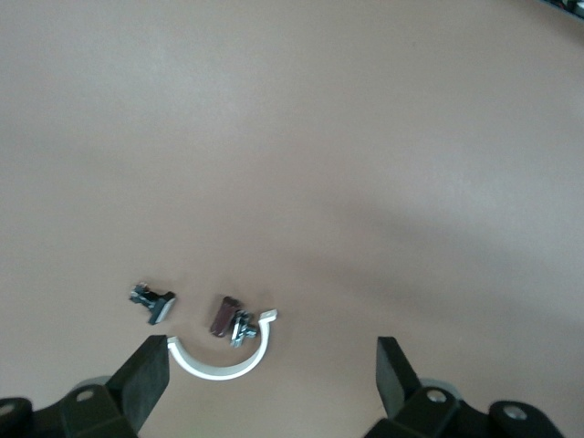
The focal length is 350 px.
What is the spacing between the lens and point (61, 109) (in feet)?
1.667

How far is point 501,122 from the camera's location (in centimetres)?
53.2

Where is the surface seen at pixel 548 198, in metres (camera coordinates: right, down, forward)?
(0.406, -0.039, 0.560)

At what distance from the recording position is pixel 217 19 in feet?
1.602

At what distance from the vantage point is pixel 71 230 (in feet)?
1.795

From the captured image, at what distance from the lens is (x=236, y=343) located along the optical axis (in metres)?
0.577

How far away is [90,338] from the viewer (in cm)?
58.8

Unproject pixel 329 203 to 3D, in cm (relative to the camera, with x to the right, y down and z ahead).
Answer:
(5.4, -3.0, 55.1)

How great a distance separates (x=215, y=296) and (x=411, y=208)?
0.345 m

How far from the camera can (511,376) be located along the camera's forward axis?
2.066ft

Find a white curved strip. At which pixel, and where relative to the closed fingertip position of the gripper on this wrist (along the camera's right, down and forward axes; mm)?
(220, 373), offset (-116, 193, 431)

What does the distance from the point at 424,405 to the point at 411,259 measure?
1.632ft

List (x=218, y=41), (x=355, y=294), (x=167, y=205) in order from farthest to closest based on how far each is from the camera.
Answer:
(x=355, y=294)
(x=167, y=205)
(x=218, y=41)

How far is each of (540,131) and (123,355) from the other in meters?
0.763

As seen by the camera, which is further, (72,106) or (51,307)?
(51,307)

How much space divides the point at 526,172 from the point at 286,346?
1.567ft

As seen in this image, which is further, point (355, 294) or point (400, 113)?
point (355, 294)

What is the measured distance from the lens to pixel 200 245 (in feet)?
1.832
